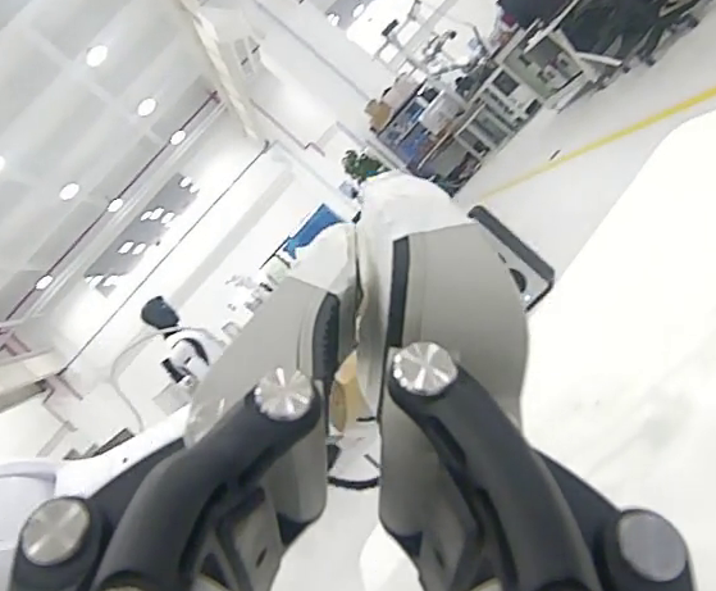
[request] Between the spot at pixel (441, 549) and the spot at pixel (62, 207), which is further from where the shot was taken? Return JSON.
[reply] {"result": "spot at pixel (62, 207)"}
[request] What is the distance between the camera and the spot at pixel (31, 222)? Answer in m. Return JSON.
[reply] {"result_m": 5.62}
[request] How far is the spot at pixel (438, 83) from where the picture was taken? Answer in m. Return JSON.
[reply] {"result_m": 5.57}
